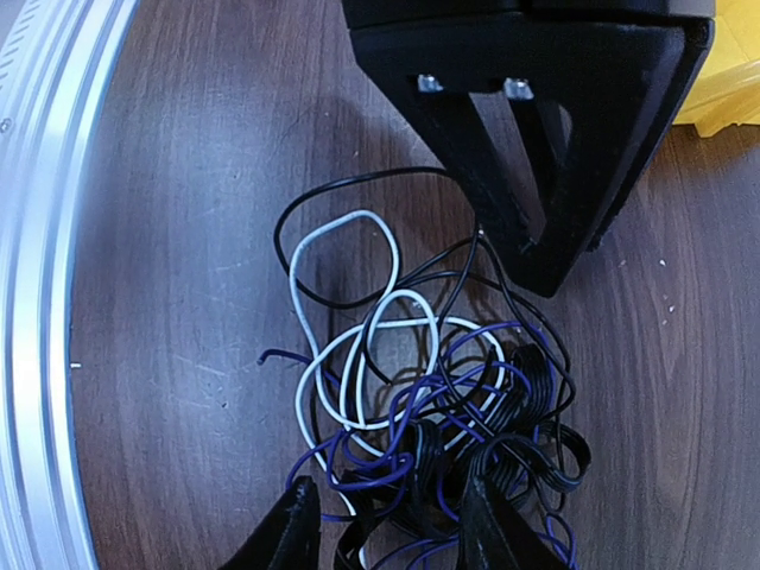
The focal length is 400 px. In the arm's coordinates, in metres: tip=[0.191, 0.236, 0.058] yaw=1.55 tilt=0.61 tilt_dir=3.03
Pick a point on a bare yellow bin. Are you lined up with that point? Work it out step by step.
Bare yellow bin: pixel (716, 109)
Where the gripper would land if lowered vertically: (385, 466)
Error right in the image ~ 0.169 m
Error up in the image ~ 0.145 m
Image right, in the arm's axes = (cos(yaw), sin(yaw)) = (cos(1.55), sin(1.55)) = (0.021, 1.000)
Image up, in the arm's axes = (-sin(yaw), cos(yaw)) = (-1.000, 0.021)
Move = error right * image right + error up * image up = 0.169 * (0.021, 1.000) + 0.145 * (-1.000, 0.021) = (-0.141, 0.172) m
Goal = tip + move = (0.191, 0.236) + (-0.141, 0.172) = (0.050, 0.408) m
Distance to move = sqrt((-0.141)**2 + 0.172**2) = 0.222 m
Lined up (within 0.02 m)? 0.222 >= 0.02, so no
